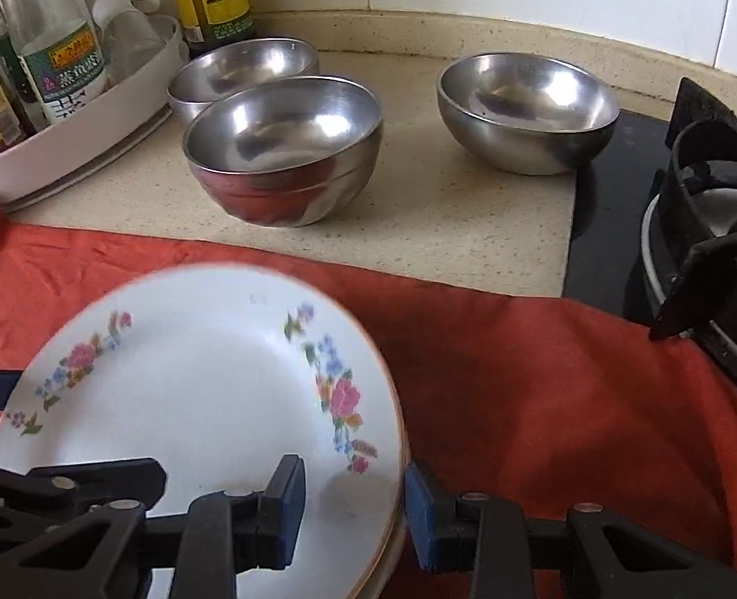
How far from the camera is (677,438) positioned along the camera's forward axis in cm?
17.2

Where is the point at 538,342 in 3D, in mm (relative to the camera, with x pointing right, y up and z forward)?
(75, -18, 220)

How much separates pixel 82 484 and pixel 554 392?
0.550 feet

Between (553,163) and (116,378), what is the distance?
0.843 ft

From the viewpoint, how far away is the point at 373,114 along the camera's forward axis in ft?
0.909

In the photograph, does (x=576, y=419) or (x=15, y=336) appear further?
(x=15, y=336)

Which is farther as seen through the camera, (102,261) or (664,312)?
(102,261)

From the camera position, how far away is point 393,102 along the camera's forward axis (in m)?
0.399

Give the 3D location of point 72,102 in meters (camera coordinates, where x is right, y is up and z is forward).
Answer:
(-0.224, 0.157, 0.334)

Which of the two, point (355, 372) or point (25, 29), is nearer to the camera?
point (355, 372)

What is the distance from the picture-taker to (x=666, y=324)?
199mm

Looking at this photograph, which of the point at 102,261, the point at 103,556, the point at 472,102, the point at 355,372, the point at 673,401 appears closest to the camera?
the point at 103,556

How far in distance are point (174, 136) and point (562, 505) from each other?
0.392 m

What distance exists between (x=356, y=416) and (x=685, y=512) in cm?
12.7

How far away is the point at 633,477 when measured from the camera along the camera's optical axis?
163mm

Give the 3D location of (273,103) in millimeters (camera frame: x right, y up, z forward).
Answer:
(-58, 125, 310)

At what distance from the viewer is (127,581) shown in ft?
0.217

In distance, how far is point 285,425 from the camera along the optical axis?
170mm

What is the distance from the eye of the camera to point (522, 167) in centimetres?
29.7

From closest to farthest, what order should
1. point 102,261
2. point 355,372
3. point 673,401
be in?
1. point 355,372
2. point 673,401
3. point 102,261

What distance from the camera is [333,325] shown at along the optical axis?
0.173m

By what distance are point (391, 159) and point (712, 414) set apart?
250 millimetres

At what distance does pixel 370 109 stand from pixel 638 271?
17.1cm
